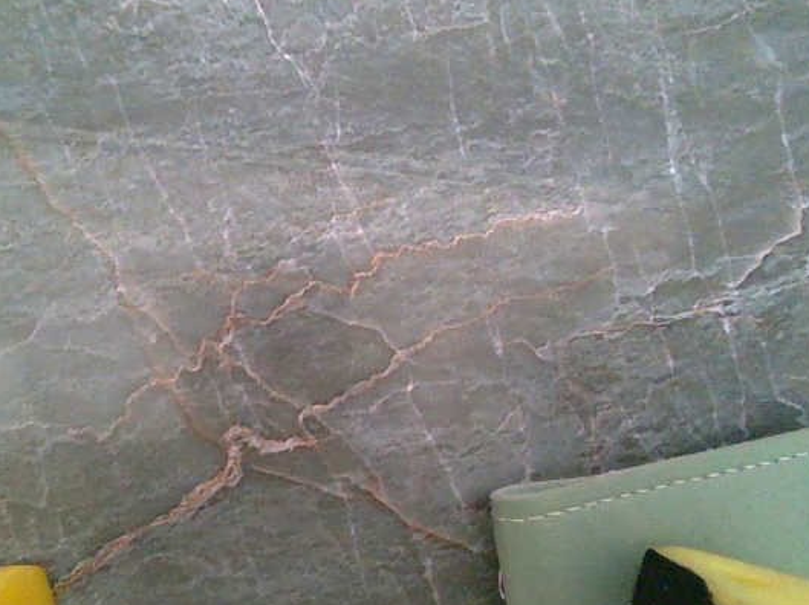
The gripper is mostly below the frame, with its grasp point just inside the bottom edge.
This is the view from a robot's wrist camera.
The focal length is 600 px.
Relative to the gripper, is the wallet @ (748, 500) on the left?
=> no
